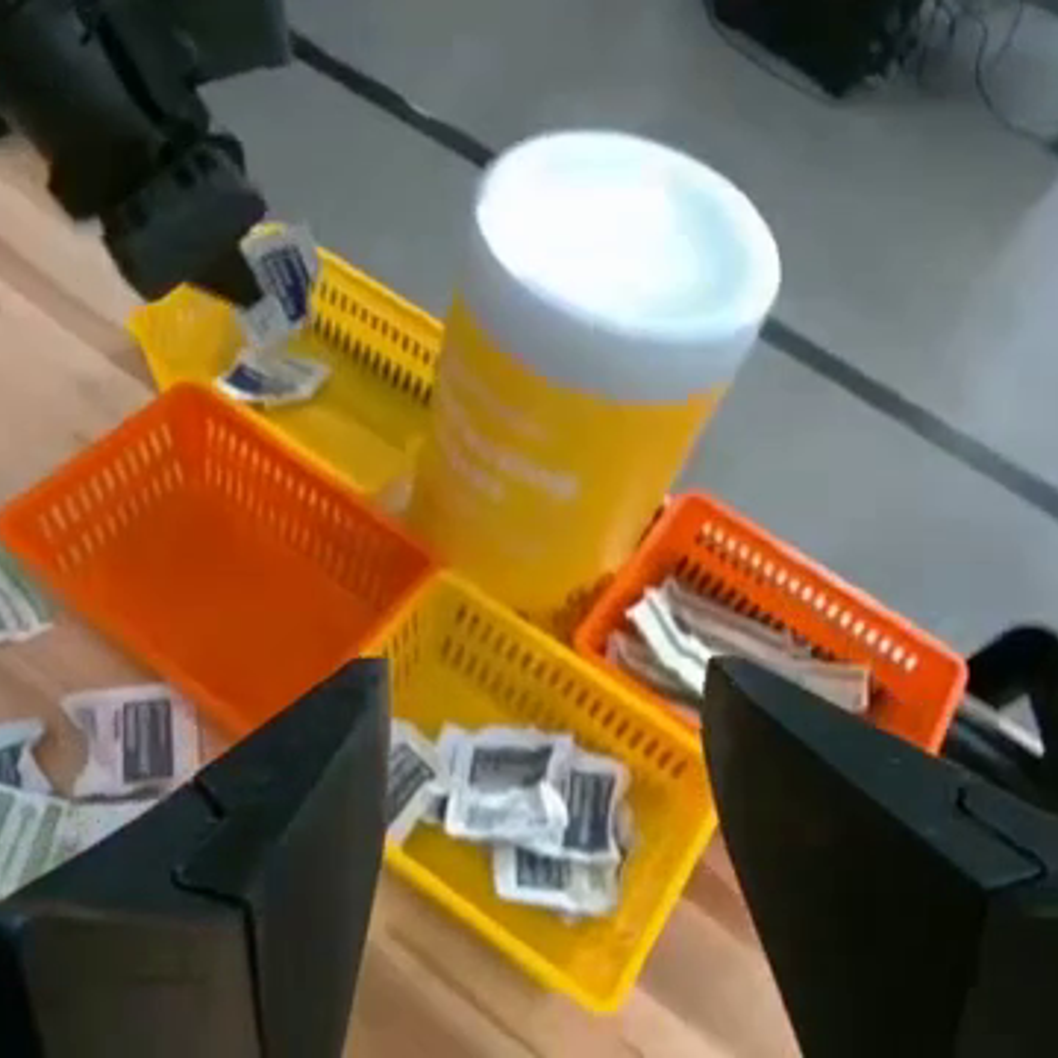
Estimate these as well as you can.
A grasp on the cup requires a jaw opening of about 10 centimetres.
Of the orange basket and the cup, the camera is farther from the orange basket.
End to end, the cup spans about 18 centimetres.
